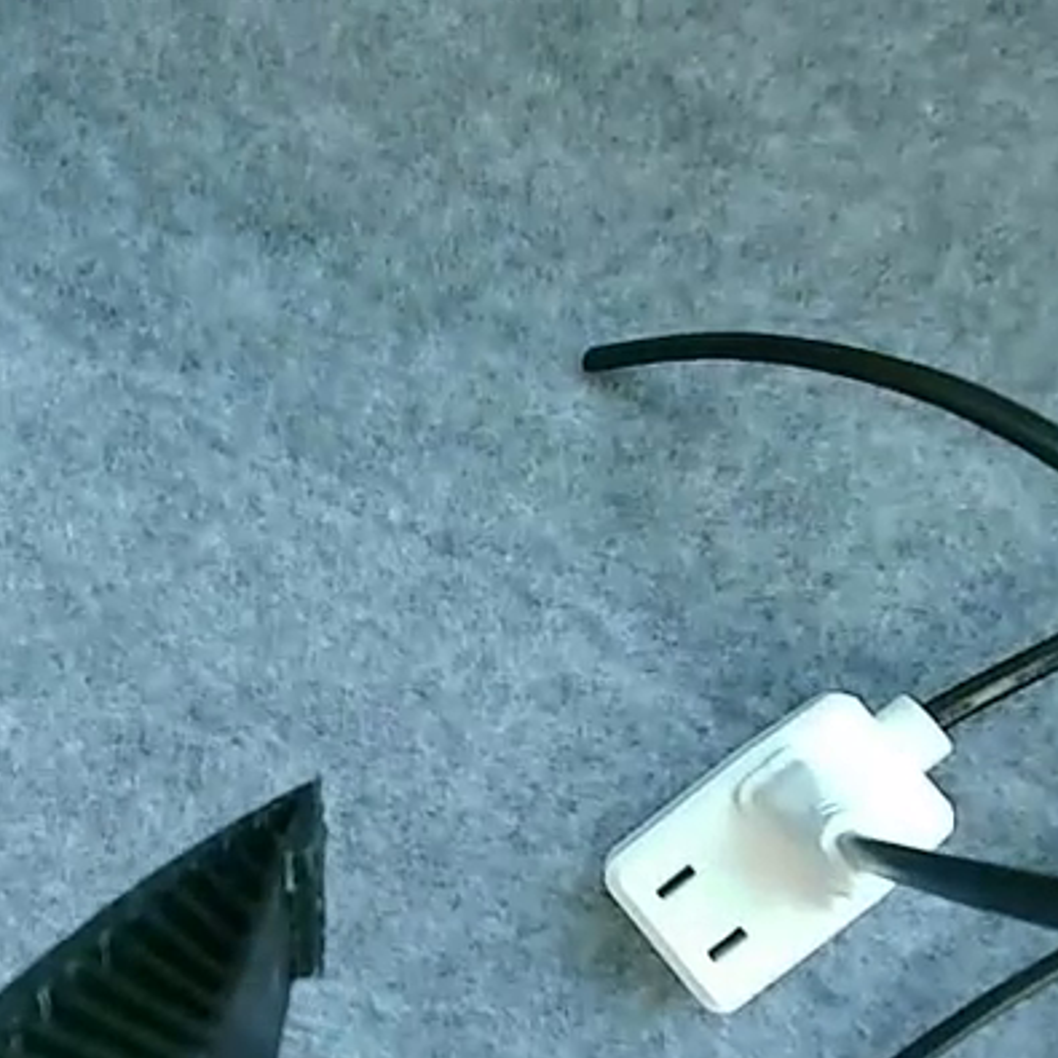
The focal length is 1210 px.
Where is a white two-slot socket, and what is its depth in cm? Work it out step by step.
Pixel: (727, 887)
Edge pixels: (655, 946), (935, 726)
Size in pixels = √((935 − 655)² + (946 − 726)²) = 356 px
Real size ≈ 5.5 cm
Depth = focal length × real size / size in pixels = 1210 × 5.5 / 356 = 18.7 cm
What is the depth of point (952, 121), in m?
0.199
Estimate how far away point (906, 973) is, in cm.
19.9
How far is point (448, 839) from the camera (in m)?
0.211
